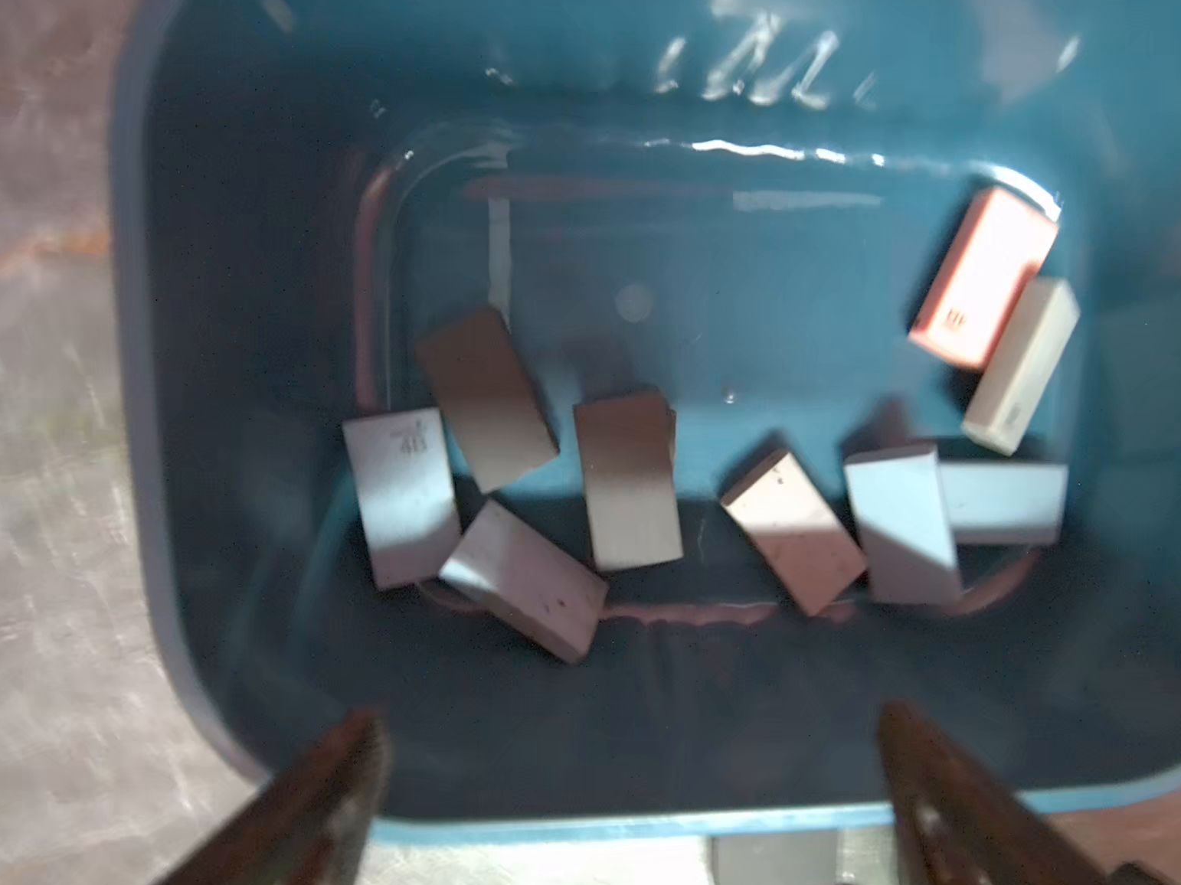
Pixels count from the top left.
> length the boxed eraser seen at (x=629, y=484) please
Reply in plain English.
Somewhere around 1.8 inches.
> I'm about to grab the boxed eraser seen at (x=629, y=484). How wide is it? Reply in plain English.
That'd be about 1.0 inches.
> Which one is closer to the lens, the storage box seen at (x=139, y=427) or the boxed eraser seen at (x=629, y=484), in this image? Reply in plain English.
The storage box is the nearer one.
> Any idea how far the storage box seen at (x=139, y=427) is from the boxed eraser seen at (x=629, y=484)? Reply in plain English.
About 3.9 inches, straight-line.
